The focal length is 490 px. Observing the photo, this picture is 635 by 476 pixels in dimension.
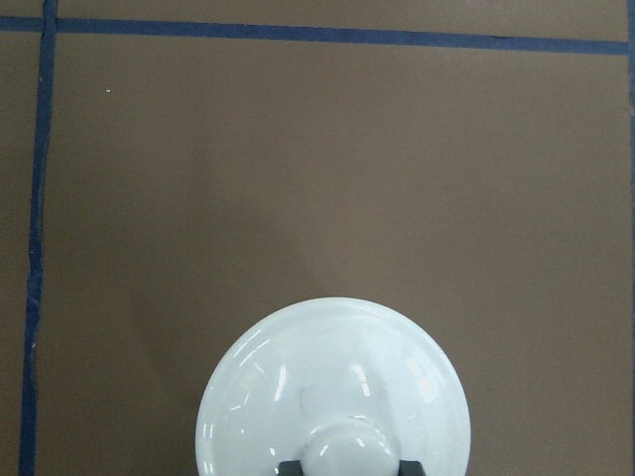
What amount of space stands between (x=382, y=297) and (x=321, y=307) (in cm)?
11.0

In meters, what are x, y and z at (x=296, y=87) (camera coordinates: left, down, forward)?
(0.041, -0.095, 0.305)

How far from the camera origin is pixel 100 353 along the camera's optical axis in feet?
0.96

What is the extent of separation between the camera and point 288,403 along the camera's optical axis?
18.1 cm

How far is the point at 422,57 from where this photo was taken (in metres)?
0.31

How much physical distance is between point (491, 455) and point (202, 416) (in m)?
0.19

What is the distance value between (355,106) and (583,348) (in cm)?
21.0

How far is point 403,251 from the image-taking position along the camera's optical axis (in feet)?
0.99

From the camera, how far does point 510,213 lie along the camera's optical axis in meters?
0.31

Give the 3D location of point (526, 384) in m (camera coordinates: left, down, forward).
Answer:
(-0.103, 0.091, 0.302)

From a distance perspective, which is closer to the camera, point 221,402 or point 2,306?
point 221,402

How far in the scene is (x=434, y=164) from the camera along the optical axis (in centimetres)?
30.7

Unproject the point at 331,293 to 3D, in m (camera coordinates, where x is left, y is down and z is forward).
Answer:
(0.018, 0.034, 0.300)

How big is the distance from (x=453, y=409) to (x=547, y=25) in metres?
0.26

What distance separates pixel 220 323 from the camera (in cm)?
29.6

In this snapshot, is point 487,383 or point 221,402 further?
point 487,383

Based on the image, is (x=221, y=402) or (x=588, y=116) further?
(x=588, y=116)

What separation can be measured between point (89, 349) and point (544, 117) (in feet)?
1.04

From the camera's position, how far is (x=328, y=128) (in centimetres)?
30.5

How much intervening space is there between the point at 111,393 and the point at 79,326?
0.04 metres

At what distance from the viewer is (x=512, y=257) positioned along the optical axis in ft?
1.00
